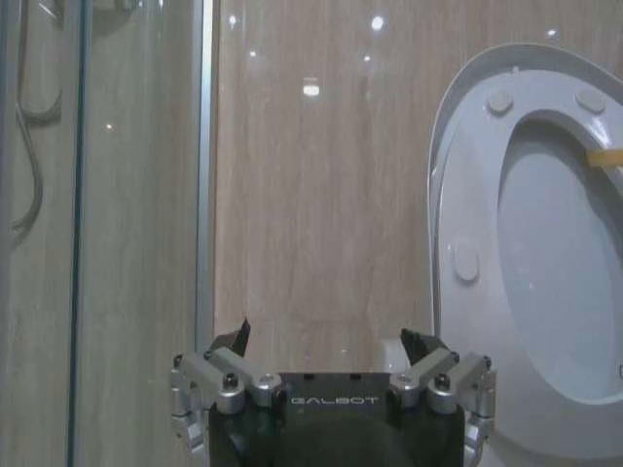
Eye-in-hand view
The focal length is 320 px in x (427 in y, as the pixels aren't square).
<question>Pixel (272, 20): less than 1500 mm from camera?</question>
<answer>yep</answer>
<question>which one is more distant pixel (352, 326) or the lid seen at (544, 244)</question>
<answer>pixel (352, 326)</answer>
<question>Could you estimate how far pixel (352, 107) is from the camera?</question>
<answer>707 mm</answer>
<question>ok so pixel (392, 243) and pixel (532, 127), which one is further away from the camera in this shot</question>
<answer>pixel (392, 243)</answer>
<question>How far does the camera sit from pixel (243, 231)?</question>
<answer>696 mm</answer>
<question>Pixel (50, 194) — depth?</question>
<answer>732 mm</answer>
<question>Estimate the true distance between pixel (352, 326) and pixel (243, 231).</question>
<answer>282 mm</answer>
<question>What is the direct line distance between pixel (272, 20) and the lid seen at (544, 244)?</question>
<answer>645 mm</answer>
